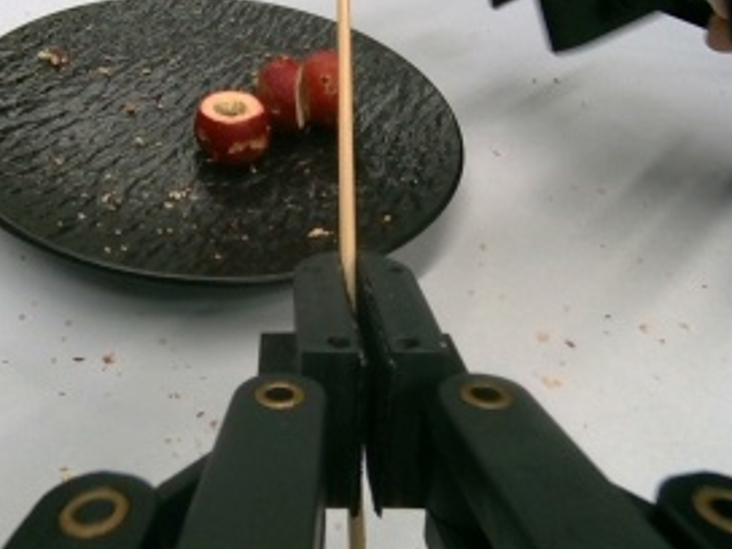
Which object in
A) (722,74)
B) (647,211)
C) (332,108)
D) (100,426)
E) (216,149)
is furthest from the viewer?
(722,74)

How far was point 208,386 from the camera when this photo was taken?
0.17 metres

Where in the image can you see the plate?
(55, 176)

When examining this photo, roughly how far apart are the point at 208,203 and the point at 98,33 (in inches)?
4.89

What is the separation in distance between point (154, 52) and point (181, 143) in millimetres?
71

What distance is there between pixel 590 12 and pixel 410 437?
0.18 metres

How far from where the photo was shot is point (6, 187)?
0.18 meters

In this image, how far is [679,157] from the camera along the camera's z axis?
1.068 ft

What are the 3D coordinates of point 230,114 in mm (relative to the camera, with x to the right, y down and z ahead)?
(-55, -64, 228)

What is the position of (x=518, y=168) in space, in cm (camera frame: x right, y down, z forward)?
(7.1, -5.1, 28.9)

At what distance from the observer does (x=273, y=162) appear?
0.24 meters

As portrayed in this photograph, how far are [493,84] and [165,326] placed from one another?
0.810ft

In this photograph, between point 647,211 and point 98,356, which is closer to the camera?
point 98,356

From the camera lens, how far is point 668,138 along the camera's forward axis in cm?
33.8

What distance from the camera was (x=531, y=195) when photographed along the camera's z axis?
0.28 m

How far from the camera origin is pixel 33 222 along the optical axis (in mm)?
171

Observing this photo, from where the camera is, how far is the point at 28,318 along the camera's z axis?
0.17 m

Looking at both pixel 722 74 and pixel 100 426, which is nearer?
pixel 100 426
